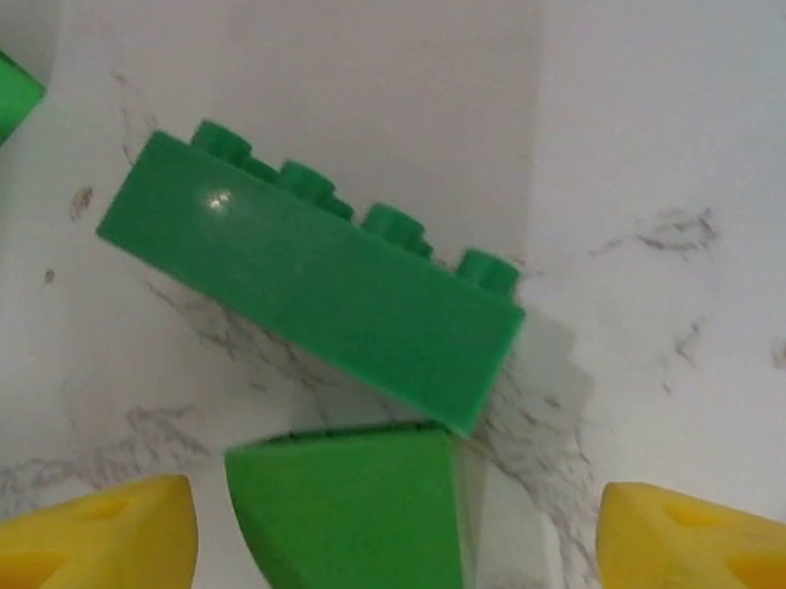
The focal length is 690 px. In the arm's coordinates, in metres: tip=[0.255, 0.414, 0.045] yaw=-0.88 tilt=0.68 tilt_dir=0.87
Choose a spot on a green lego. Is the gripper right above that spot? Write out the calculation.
Green lego: pixel (262, 239)
Going straight down, the gripper lands at: (397, 515)
Offset right in the image ≈ -0.019 m
Offset up in the image ≈ 0.039 m
Image right, in the arm's axes = (cos(yaw), sin(yaw)) = (cos(-0.88), sin(-0.88)) = (0.637, -0.771)
Image up, in the arm's axes = (-sin(yaw), cos(yaw)) = (0.771, 0.637)
Move = offset right × image right + offset up × image up = -0.019 × (0.637, -0.771) + 0.039 × (0.771, 0.637) = (0.018, 0.039) m
Target = tip + move = (0.255, 0.414) + (0.018, 0.039) = (0.273, 0.453) m
Distance to move = √(0.018² + 0.039²) = 0.043 m
Lined up (within 0.02 m)? 0.043 ≥ 0.02, so no
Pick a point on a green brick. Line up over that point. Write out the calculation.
Green brick: pixel (351, 519)
Going straight down, the gripper lands at: (397, 515)
Offset right in the image ≈ -0.006 m
Offset up in the image ≈ -0.001 m
Image right, in the arm's axes = (cos(yaw), sin(yaw)) = (cos(-0.88), sin(-0.88)) = (0.637, -0.771)
Image up, in the arm's axes = (-sin(yaw), cos(yaw)) = (0.771, 0.637)
Move = offset right × image right + offset up × image up = -0.006 × (0.637, -0.771) + (-0.001) × (0.771, 0.637) = (-0.005, 0.004) m
Target = tip + move = (0.255, 0.414) + (-0.005, 0.004) = (0.250, 0.418) m
Distance to move = √((-0.005)² + 0.004²) = 0.006 m
Already lined up (within 0.02 m)? 0.006 < 0.02, so yes
